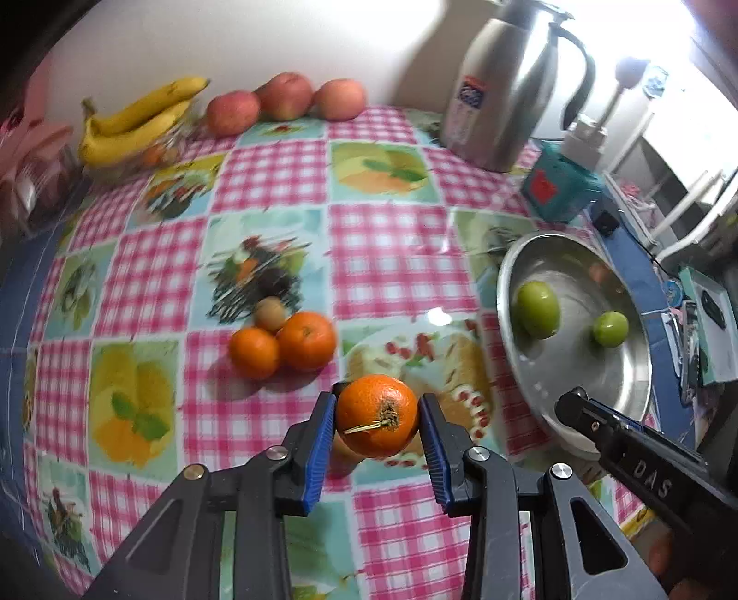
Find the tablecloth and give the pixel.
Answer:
(383,259)

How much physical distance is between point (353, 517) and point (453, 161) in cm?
39.7

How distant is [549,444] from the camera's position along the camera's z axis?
0.196 m

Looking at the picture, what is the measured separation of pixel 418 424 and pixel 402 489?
97 mm

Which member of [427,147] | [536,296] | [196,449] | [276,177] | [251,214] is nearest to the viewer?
[196,449]

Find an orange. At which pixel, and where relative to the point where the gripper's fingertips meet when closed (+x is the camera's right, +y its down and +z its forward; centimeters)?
(377, 416), offset (0.2, 0.0, -2.7)

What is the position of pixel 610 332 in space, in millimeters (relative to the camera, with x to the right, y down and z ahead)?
(243, 7, 217)

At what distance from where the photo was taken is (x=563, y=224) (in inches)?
12.23

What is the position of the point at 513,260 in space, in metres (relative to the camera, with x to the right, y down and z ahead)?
(0.121, -0.056, 0.221)

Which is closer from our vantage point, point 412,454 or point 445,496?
point 445,496

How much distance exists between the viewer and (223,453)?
0.543 ft

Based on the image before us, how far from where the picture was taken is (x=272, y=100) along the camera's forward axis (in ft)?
0.920

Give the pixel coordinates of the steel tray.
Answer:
(641,365)

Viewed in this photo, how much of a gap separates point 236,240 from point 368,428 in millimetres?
215

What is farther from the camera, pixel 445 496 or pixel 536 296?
pixel 536 296

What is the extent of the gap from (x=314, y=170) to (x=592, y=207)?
0.438 metres

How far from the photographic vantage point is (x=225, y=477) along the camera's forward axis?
0.065 meters

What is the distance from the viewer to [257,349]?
0.549 ft

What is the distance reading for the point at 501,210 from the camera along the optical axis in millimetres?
292

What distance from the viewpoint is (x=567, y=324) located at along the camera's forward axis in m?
0.245

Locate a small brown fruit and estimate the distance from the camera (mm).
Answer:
[270, 314], 188 mm

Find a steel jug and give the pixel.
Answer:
[503,88]
